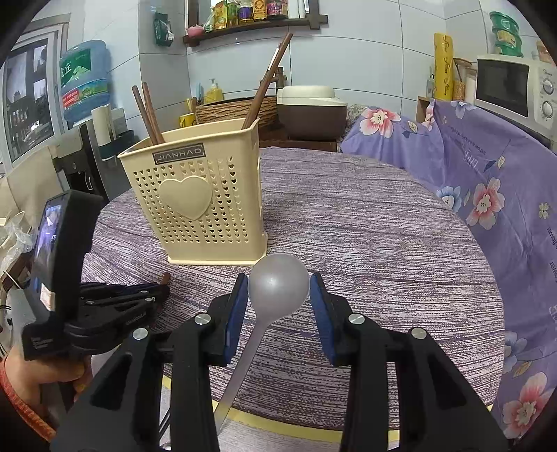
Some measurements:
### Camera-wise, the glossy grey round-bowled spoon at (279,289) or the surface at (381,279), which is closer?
glossy grey round-bowled spoon at (279,289)

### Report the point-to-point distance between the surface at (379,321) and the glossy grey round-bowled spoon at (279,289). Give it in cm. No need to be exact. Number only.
13

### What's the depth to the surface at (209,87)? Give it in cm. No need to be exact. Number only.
99

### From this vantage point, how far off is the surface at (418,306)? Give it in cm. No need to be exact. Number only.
18

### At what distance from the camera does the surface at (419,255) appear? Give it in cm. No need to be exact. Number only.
23

